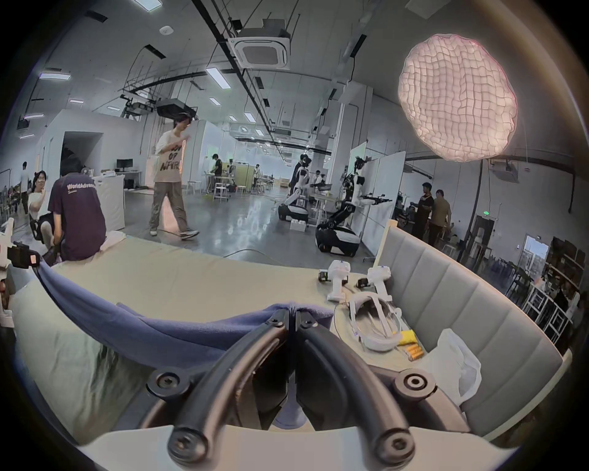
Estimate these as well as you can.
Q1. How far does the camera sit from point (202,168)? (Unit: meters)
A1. 5.95

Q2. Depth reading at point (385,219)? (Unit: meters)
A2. 2.51

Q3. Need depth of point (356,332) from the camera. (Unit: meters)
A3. 0.58

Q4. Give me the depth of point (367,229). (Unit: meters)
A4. 3.14

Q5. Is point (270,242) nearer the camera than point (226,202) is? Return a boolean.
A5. true

